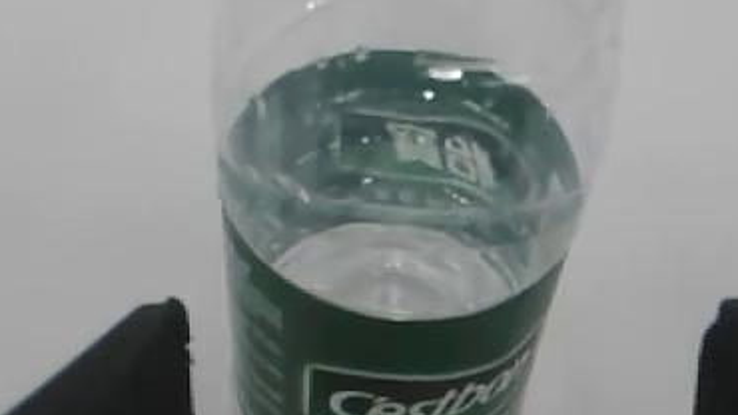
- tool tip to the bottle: 203 mm.
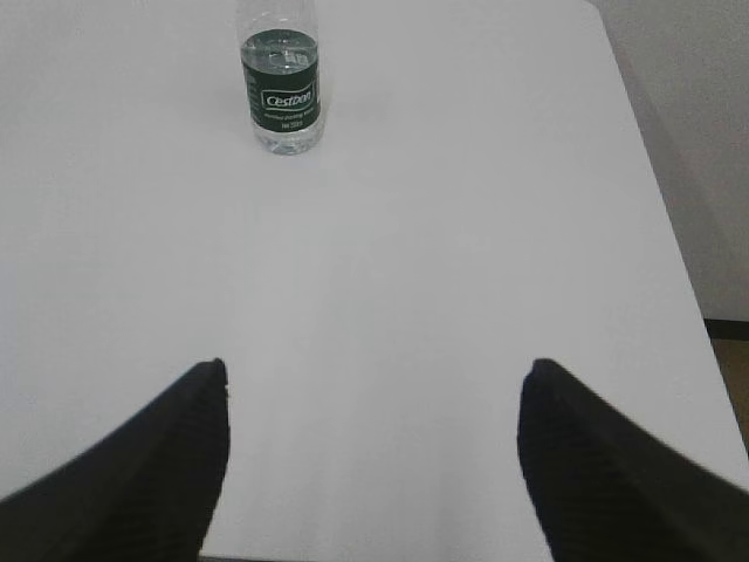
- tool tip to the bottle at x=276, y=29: 343 mm.
